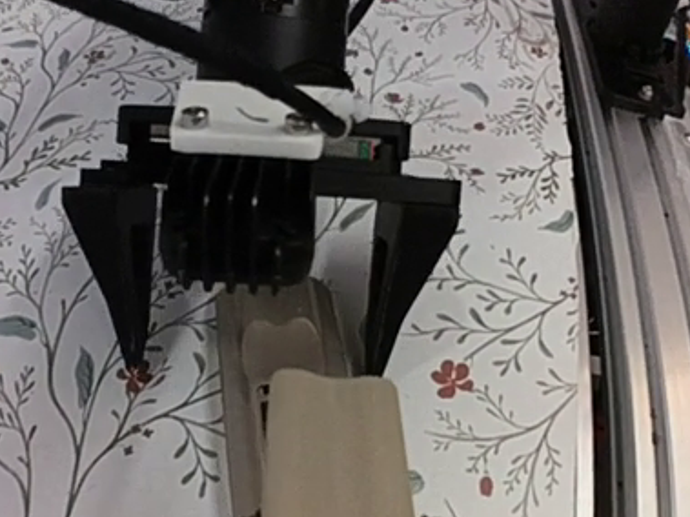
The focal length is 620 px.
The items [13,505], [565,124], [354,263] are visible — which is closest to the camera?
[13,505]

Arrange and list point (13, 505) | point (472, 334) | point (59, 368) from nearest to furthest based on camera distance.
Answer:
1. point (13, 505)
2. point (59, 368)
3. point (472, 334)

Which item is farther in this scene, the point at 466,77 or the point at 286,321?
the point at 466,77

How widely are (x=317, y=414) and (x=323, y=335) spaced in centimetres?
13.7

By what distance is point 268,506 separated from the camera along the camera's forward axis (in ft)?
0.30

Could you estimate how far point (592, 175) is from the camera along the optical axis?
14.07 inches

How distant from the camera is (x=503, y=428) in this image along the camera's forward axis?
24.3 centimetres

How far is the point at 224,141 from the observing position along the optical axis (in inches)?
5.98

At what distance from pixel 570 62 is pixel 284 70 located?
0.33m

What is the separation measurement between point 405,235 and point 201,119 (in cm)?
8.6

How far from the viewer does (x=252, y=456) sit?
0.20 metres

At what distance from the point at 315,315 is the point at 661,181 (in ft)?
0.83

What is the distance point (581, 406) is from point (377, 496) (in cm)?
18.9

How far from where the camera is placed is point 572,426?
0.24 m

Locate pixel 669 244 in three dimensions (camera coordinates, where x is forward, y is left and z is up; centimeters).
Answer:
(32.0, -18.4, 0.6)

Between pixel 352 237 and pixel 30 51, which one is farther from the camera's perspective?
pixel 30 51

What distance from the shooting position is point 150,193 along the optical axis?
0.21m

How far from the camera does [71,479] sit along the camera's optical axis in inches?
8.28

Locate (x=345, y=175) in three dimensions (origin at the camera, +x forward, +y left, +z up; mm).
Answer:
(203, 0, 27)

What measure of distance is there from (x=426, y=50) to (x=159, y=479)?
1.109 ft

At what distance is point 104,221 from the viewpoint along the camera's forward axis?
0.20 meters

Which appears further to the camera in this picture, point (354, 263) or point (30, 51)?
point (30, 51)

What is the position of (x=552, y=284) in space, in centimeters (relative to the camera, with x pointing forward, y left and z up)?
(29.5, -10.2, -1.4)
